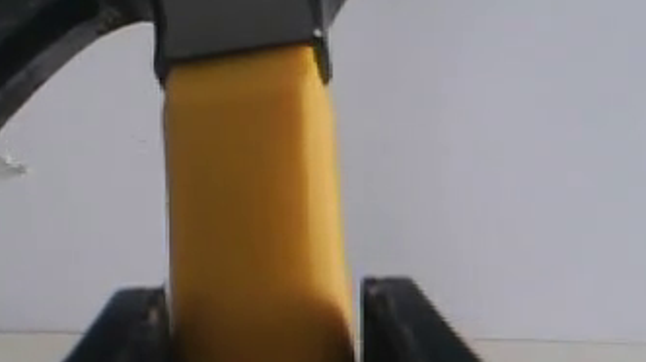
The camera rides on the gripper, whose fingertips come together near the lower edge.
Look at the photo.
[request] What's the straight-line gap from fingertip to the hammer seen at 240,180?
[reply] 2.6 cm away.
